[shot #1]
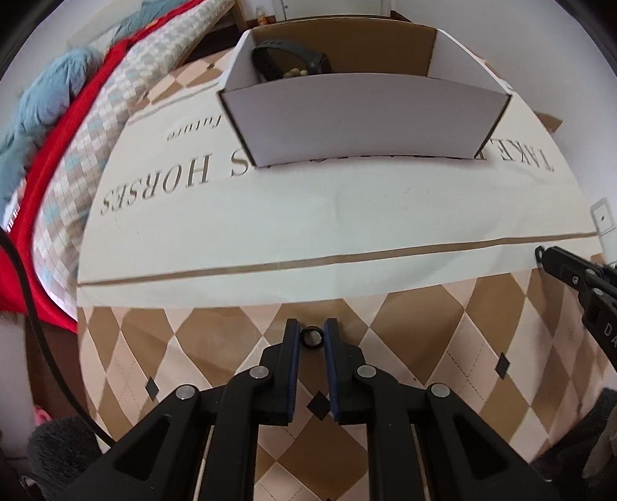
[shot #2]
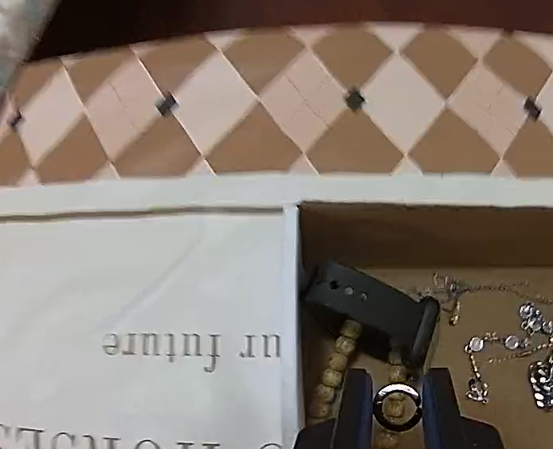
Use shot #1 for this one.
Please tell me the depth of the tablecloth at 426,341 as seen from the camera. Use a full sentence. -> The camera sees the tablecloth at 426,341 at a depth of 4.6 in.
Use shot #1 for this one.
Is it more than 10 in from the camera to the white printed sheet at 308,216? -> no
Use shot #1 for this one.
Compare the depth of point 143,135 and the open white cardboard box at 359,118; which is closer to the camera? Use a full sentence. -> Of point 143,135 and the open white cardboard box at 359,118, the one in front from the camera's view is the open white cardboard box at 359,118.
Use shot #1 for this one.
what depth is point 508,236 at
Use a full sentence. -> The distance from the camera to point 508,236 is 5.1 in.
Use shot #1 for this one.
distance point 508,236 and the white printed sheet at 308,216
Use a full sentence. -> The distance of point 508,236 from the white printed sheet at 308,216 is about 5.7 in.
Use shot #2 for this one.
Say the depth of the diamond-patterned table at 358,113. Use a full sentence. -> In camera coordinates, the diamond-patterned table at 358,113 has a depth of 11.6 in.
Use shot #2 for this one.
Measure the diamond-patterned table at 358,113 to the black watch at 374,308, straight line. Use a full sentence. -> A string stretched from the diamond-patterned table at 358,113 to the black watch at 374,308 would measure 5.8 in.
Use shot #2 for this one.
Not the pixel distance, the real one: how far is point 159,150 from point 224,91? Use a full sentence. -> The straight-line distance between point 159,150 and point 224,91 is 2.2 in.
